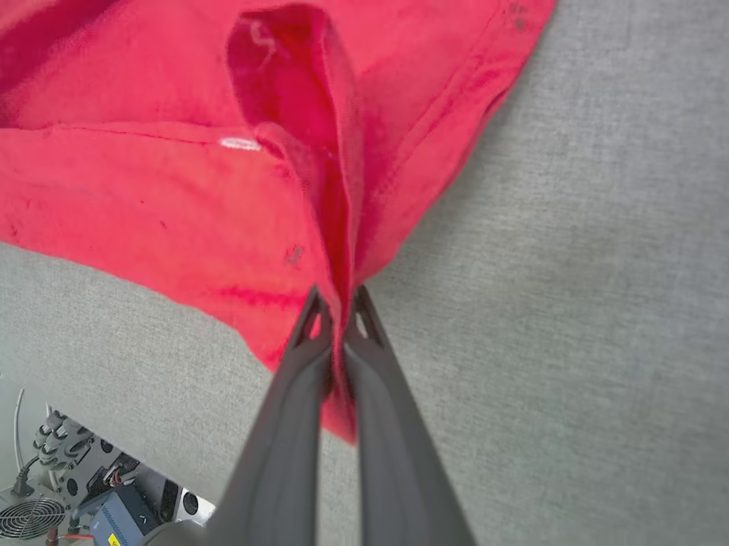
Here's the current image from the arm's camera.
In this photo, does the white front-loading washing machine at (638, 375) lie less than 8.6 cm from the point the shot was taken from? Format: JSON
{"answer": null}
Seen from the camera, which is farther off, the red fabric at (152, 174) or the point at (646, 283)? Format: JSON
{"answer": "red fabric at (152, 174)"}
